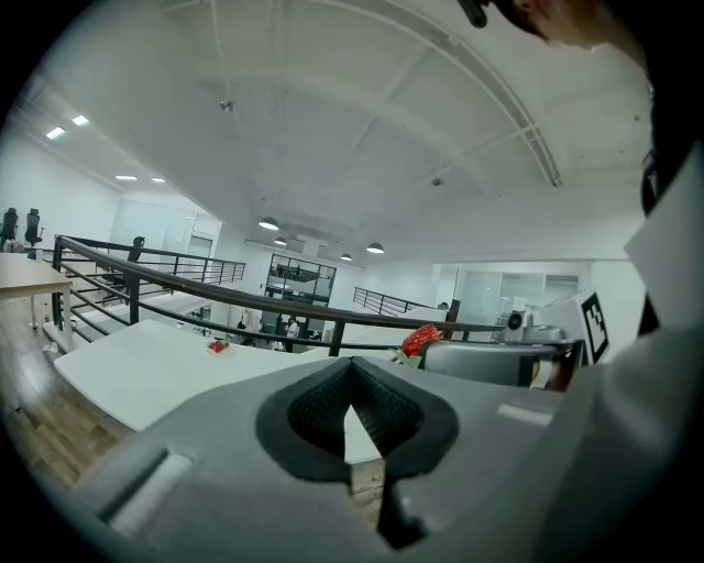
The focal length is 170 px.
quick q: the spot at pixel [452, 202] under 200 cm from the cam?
No
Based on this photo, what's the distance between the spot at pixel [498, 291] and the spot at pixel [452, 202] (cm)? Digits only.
319.2
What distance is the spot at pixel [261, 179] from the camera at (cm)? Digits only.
403.1
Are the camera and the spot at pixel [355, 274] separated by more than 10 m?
No
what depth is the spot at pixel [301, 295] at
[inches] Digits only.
324.0
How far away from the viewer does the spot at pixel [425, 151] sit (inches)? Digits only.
98.9
